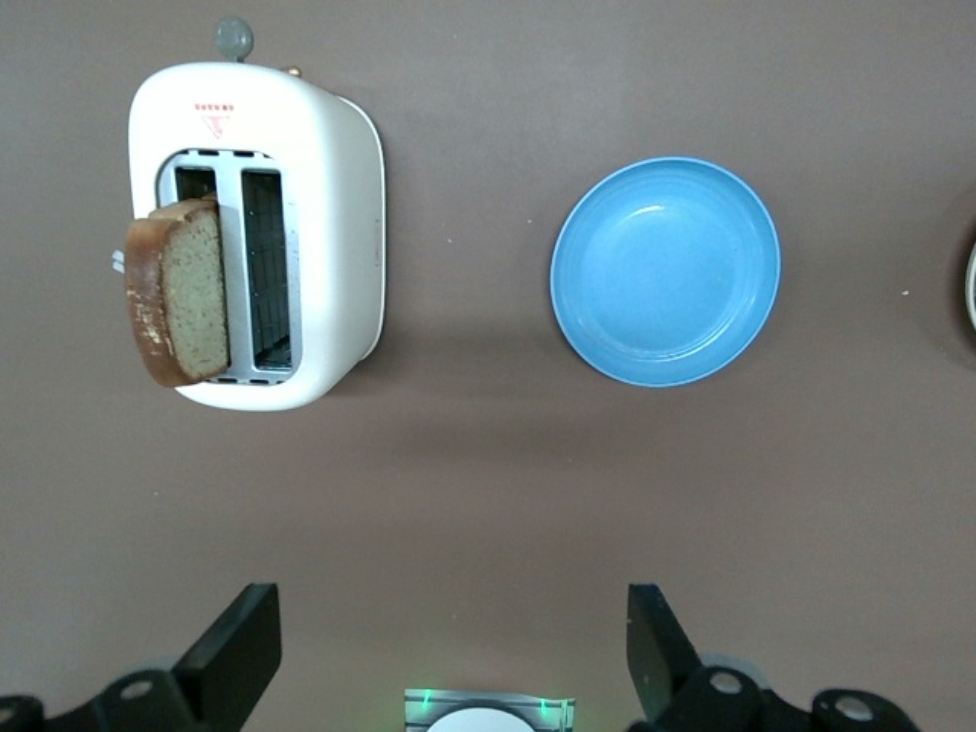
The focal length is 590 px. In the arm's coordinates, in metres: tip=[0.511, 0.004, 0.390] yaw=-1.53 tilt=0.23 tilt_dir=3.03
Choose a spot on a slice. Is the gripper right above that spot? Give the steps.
Slice: at (174, 260)
Where the gripper would land: (496, 305)
Gap right in the image ~ -0.171 m
Gap up in the image ~ 0.072 m
Image right, in the arm's axes = (cos(yaw), sin(yaw)) = (cos(-1.53), sin(-1.53)) = (0.041, -0.999)
Image up, in the arm's axes = (-sin(yaw), cos(yaw)) = (0.999, 0.041)
Move = gap right * image right + gap up * image up = -0.171 * (0.041, -0.999) + 0.072 * (0.999, 0.041) = (0.065, 0.174) m
Goal = tip + move = (0.511, 0.004) + (0.065, 0.174) = (0.576, 0.178) m
Distance to move = sqrt(0.065**2 + 0.174**2) = 0.186 m
Lined up (within 0.02 m)? 0.186 >= 0.02, so no
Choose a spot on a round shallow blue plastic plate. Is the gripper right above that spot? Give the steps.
Round shallow blue plastic plate: at (665, 258)
Where the gripper would land: (496, 305)
Gap right in the image ~ 0.151 m
Gap up in the image ~ 0.042 m
Image right, in the arm's axes = (cos(yaw), sin(yaw)) = (cos(-1.53), sin(-1.53)) = (0.041, -0.999)
Image up, in the arm's axes = (-sin(yaw), cos(yaw)) = (0.999, 0.041)
Move = gap right * image right + gap up * image up = 0.151 * (0.041, -0.999) + 0.042 * (0.999, 0.041) = (0.048, -0.149) m
Goal = tip + move = (0.511, 0.004) + (0.048, -0.149) = (0.559, -0.145) m
Distance to move = sqrt(0.048**2 + (-0.149)**2) = 0.157 m
Lined up (within 0.02 m)? 0.157 >= 0.02, so no
